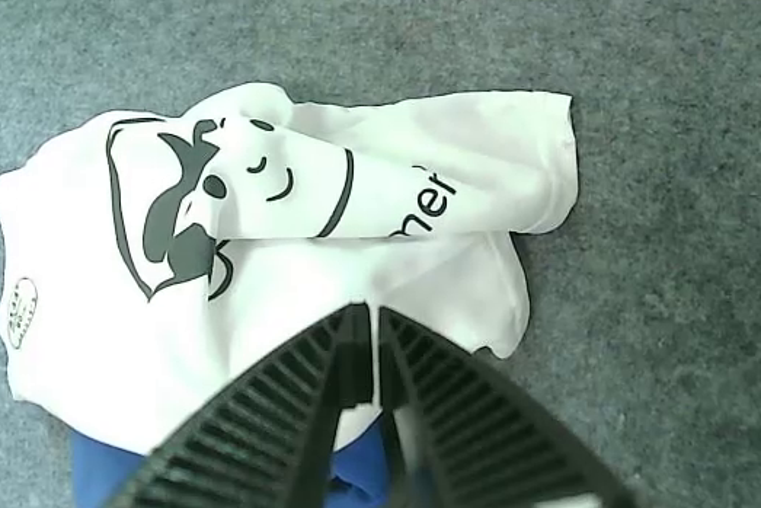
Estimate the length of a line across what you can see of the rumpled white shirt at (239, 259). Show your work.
Physical span ≈ 26.3 cm
Edge pixels: (4, 347), (574, 135)
Apparent span = √((574 − 4)² + (347 − 135)²) = 608 px
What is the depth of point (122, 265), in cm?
26.6
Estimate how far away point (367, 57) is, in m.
0.336
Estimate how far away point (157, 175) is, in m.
0.273
